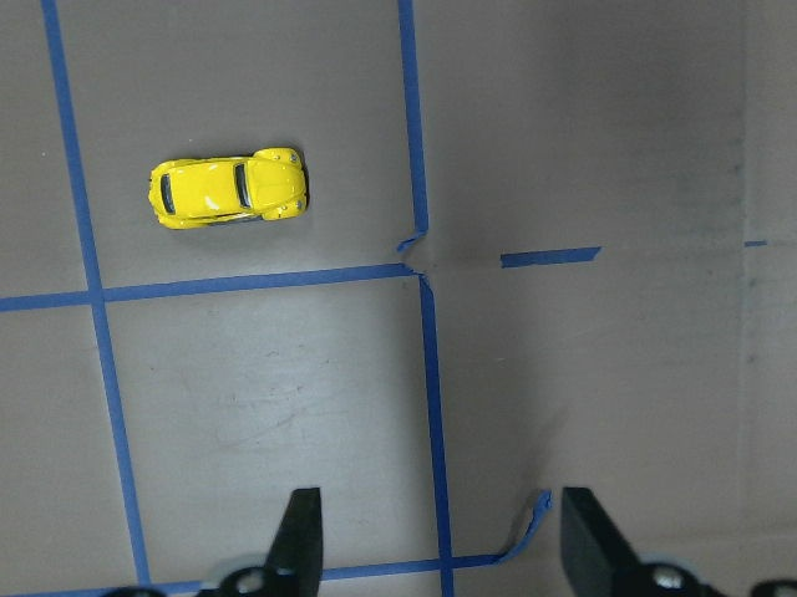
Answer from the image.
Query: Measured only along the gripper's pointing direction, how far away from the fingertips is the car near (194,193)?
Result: 9.1 inches.
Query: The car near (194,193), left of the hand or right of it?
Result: Left.
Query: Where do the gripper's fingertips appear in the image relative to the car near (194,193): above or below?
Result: Below.
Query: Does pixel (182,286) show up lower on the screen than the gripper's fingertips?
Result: No.
